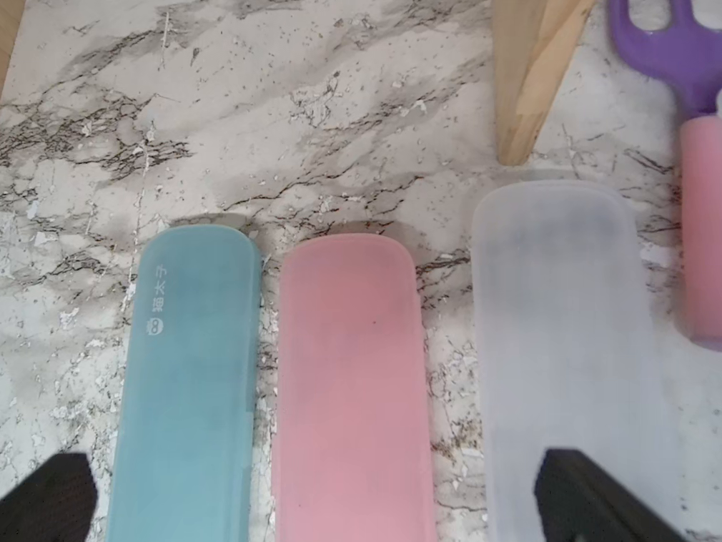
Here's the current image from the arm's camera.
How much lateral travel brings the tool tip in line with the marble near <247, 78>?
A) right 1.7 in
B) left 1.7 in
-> B
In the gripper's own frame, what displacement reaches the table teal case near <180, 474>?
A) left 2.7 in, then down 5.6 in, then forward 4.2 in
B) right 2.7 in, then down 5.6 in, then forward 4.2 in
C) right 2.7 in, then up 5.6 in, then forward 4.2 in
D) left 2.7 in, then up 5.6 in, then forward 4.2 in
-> A
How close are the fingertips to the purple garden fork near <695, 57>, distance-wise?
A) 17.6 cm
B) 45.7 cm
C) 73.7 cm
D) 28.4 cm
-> D
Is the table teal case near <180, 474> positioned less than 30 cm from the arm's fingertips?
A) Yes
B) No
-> A
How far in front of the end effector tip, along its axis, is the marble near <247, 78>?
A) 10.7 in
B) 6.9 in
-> A
